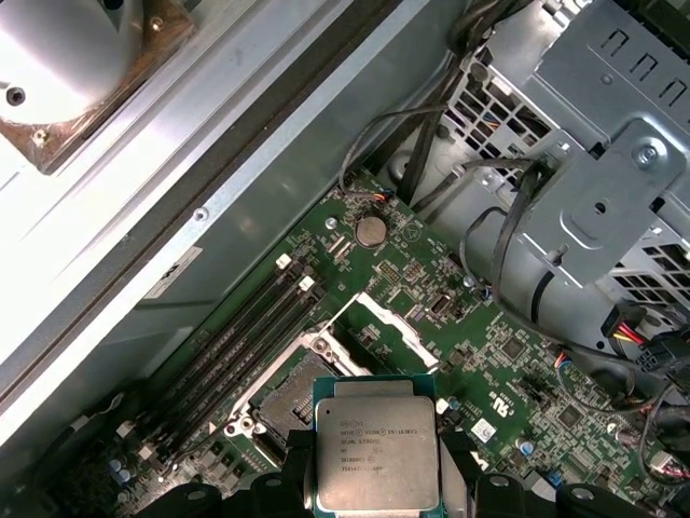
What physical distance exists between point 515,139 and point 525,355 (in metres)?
0.140

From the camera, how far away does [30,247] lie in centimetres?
30.9

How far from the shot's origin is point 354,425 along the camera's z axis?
0.144 m

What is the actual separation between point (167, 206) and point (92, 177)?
0.713 feet

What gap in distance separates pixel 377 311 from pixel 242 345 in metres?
0.094

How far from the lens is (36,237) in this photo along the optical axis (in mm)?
309

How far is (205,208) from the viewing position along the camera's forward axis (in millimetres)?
142

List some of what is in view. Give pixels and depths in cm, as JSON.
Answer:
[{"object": "cpu cover", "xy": [377, 310], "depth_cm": 28.7}, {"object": "grey drive cage", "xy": [604, 162], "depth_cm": 20.9}]

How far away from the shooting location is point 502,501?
0.097 m

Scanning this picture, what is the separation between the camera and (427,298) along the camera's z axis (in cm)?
28.8

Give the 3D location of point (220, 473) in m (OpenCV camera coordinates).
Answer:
(-0.081, 0.136, 0.276)

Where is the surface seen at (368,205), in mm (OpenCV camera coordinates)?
(16, -40, 292)

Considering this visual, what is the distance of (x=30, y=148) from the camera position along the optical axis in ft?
1.005

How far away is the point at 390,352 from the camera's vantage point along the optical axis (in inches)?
11.24

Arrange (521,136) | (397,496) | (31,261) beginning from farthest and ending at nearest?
(31,261), (521,136), (397,496)

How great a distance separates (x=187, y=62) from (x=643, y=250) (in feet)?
1.090

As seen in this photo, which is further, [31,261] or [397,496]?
[31,261]

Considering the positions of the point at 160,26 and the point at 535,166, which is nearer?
the point at 535,166
